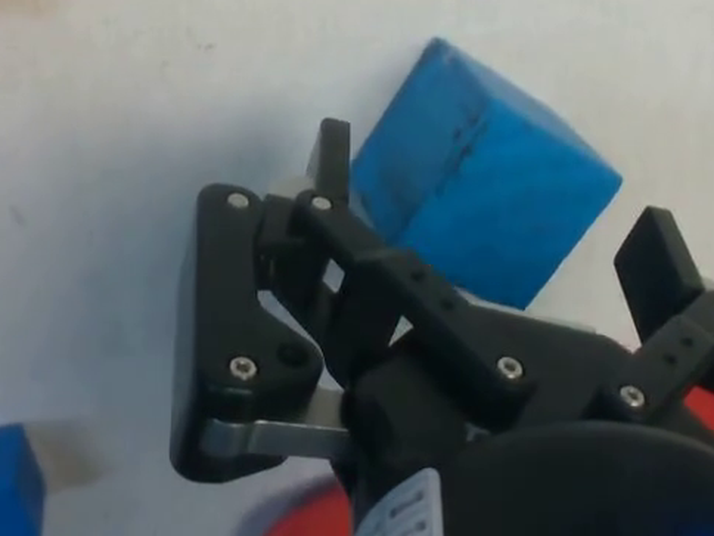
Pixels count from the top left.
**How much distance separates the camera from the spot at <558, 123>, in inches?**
That's 10.3 inches.

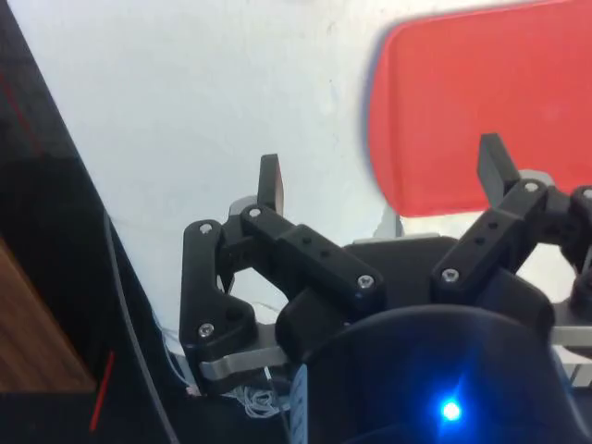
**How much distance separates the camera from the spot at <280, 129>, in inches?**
That's 25.1 inches.

